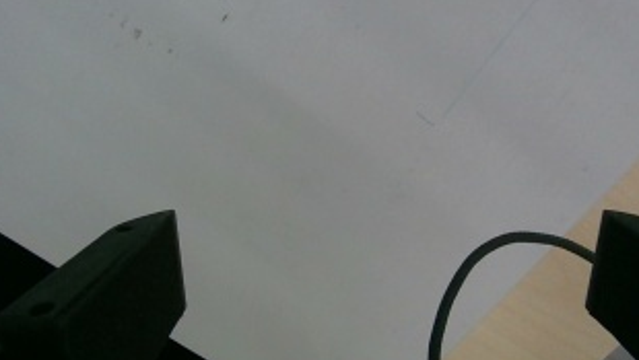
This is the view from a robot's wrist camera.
Is the surface at (211, 184) less than 80 cm away from where the picture was taken? True or false?

True.

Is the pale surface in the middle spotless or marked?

It is marked with a few dark specks and faint lines.

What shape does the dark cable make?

It bends in a curved arch.

i need the depth for the white sheet at (318, 110)

Maybe 30.3 cm.

How far do you reckon the surface at (543, 161) is from the white sheet at (318, 110)?

It comes to 15.8 cm.

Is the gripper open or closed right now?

It is open.

